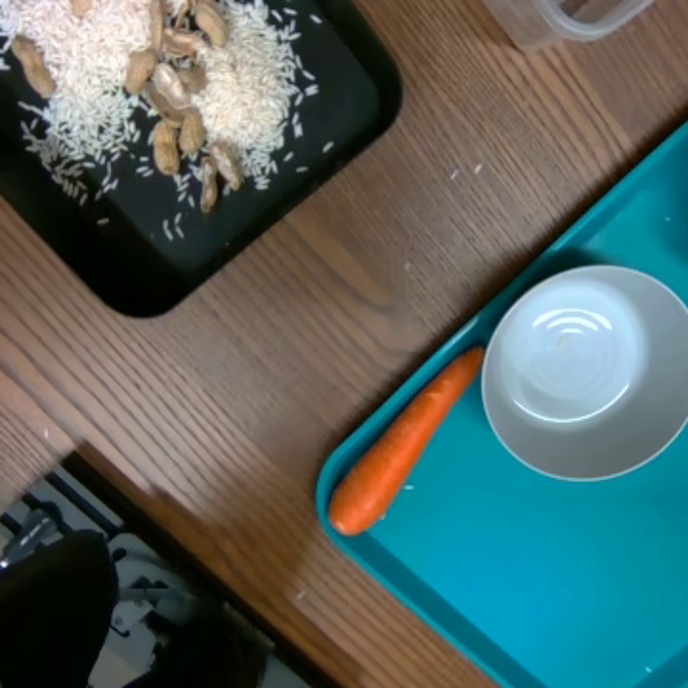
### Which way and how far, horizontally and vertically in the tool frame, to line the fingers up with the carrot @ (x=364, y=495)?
Left by 27 millimetres / down by 164 millimetres.

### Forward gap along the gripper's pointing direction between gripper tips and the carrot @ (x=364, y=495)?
214 millimetres.

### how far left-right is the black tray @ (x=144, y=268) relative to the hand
Left by 148 millimetres.

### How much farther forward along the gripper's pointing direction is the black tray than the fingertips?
256 millimetres.

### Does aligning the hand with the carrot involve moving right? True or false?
False.

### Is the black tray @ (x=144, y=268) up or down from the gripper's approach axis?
Down.

